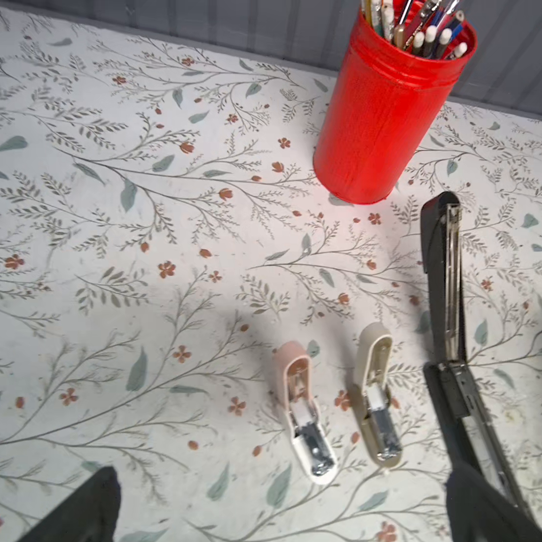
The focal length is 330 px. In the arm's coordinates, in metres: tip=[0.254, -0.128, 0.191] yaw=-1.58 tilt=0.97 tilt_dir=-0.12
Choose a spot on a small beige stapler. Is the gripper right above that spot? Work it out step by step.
Small beige stapler: pixel (375, 396)
Where the gripper would land: (239, 486)
Gap right in the picture ≈ 0.107 m
Gap up in the picture ≈ 0.062 m
Picture right, in the arm's axes = (cos(yaw), sin(yaw)) = (cos(-1.58), sin(-1.58)) = (-0.009, -1.000)
Picture up, in the arm's axes = (-sin(yaw), cos(yaw)) = (1.000, -0.009)
Move = gap right × picture right + gap up × picture up = 0.107 × (-0.009, -1.000) + 0.062 × (1.000, -0.009) = (0.061, -0.108) m
Goal = tip + move = (0.254, -0.128) + (0.061, -0.108) = (0.315, -0.236) m
Distance to move = √(0.061² + (-0.108)²) = 0.124 m
Lined up (within 0.02 m)? 0.124 ≥ 0.02, so no
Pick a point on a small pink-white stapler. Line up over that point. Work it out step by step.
Small pink-white stapler: pixel (302, 413)
Where the gripper would land: (239, 486)
Gap right in the picture ≈ 0.046 m
Gap up in the picture ≈ 0.047 m
Picture right, in the arm's axes = (cos(yaw), sin(yaw)) = (cos(-1.58), sin(-1.58)) = (-0.009, -1.000)
Picture up, in the arm's axes = (-sin(yaw), cos(yaw)) = (1.000, -0.009)
Move = gap right × picture right + gap up × picture up = 0.046 × (-0.009, -1.000) + 0.047 × (1.000, -0.009) = (0.047, -0.046) m
Goal = tip + move = (0.254, -0.128) + (0.047, -0.046) = (0.301, -0.174) m
Distance to move = √(0.047² + (-0.046)²) = 0.066 m
Lined up before moving (within 0.02 m)? 0.066 ≥ 0.02, so no
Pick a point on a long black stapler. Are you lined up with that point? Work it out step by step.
Long black stapler: pixel (446, 285)
Where the gripper would land: (239, 486)
Gap right in the picture ≈ 0.170 m
Gap up in the picture ≈ 0.146 m
Picture right, in the arm's axes = (cos(yaw), sin(yaw)) = (cos(-1.58), sin(-1.58)) = (-0.009, -1.000)
Picture up, in the arm's axes = (-sin(yaw), cos(yaw)) = (1.000, -0.009)
Move = gap right × picture right + gap up × picture up = 0.170 × (-0.009, -1.000) + 0.146 × (1.000, -0.009) = (0.144, -0.171) m
Goal = tip + move = (0.254, -0.128) + (0.144, -0.171) = (0.398, -0.299) m
Distance to move = √(0.144² + (-0.171)²) = 0.224 m
Lined up (within 0.02 m)? 0.224 ≥ 0.02, so no
